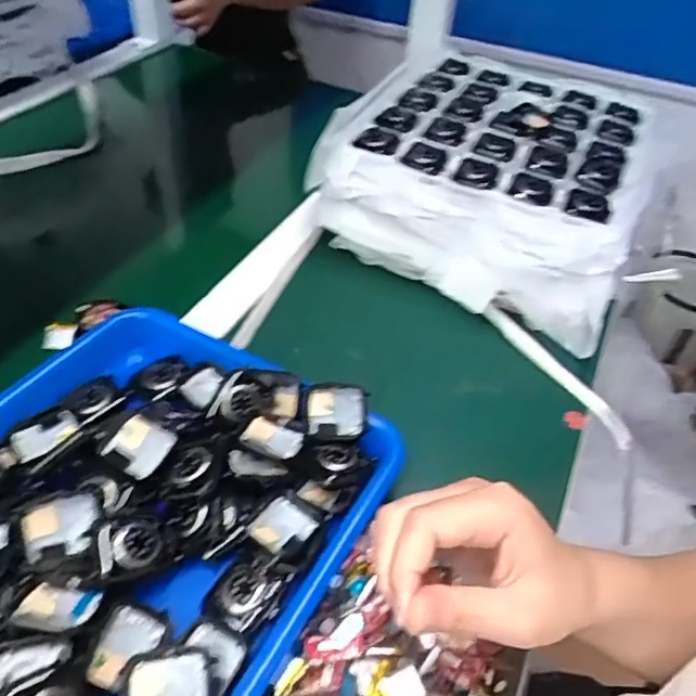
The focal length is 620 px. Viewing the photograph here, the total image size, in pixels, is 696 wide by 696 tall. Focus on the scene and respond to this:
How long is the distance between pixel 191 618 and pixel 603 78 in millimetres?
901

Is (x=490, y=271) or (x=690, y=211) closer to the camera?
(x=490, y=271)

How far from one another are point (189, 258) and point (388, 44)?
1.671 feet

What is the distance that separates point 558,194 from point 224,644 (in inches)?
15.95

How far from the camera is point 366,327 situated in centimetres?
54.8

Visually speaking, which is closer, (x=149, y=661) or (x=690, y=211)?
(x=149, y=661)

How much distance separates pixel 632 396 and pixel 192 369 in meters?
0.78

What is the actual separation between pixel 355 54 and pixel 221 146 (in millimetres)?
314

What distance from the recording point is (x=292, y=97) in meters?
1.06

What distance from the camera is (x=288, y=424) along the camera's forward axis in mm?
412

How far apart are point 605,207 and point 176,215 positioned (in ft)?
2.50

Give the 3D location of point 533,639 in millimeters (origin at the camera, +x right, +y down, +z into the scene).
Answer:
(79, 124, 265)

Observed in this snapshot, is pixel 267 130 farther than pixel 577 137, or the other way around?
pixel 267 130

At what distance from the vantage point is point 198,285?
122.2 centimetres

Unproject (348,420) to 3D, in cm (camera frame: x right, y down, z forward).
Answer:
(0.0, 4.8, 41.1)

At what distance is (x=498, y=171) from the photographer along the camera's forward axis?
20.52 inches

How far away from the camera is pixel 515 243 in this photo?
1.634 ft

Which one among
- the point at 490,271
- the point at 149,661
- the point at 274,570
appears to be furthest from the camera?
the point at 490,271

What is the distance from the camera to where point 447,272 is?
20.54 inches

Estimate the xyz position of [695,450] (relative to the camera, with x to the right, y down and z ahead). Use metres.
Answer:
(0.519, 0.153, 0.928)

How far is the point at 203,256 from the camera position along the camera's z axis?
1.15m

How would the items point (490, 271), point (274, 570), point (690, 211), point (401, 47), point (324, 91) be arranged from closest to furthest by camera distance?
point (274, 570) < point (490, 271) < point (324, 91) < point (401, 47) < point (690, 211)

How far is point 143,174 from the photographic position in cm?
98.0
